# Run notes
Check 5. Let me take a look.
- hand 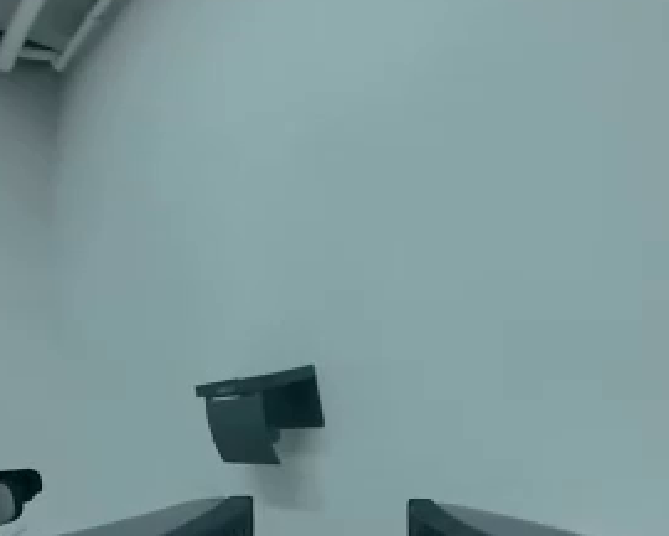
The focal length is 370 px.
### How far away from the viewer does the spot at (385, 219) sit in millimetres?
531

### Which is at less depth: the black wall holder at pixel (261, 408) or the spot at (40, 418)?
black wall holder at pixel (261, 408)

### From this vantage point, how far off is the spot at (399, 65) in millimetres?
546

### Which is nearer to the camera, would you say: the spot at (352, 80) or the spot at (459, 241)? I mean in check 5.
spot at (459, 241)

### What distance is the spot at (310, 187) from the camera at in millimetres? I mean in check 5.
610

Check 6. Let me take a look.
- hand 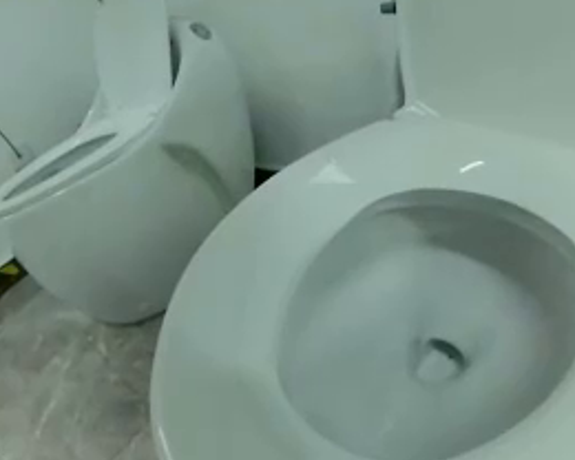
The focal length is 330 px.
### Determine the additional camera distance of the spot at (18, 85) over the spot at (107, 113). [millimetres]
150

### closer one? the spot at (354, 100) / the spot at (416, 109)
spot at (416, 109)

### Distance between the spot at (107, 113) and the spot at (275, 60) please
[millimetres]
483

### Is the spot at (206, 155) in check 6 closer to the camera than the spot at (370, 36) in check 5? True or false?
False

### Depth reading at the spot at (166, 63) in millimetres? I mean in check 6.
657

